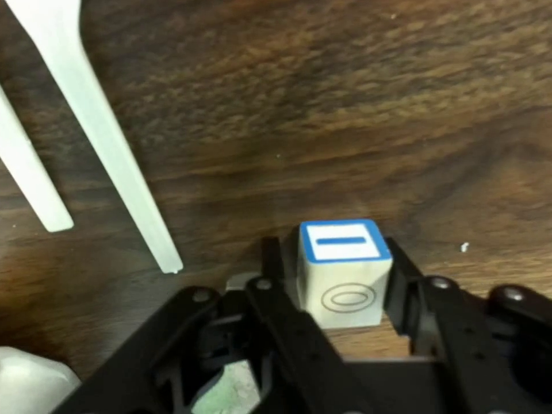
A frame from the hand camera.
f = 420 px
Question: Point to the wooden table. Not visible? Then just say 'not visible'.
Answer: x=504, y=143

Question: Where in the image do you see a white dice, and how far from the camera (in mm)? Not visible? Then just say 'not visible'.
Answer: x=345, y=293, 151 mm

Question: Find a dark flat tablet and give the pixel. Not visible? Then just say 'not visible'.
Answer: not visible

Question: From the camera, how far is pixel x=495, y=54?
Answer: 143 mm

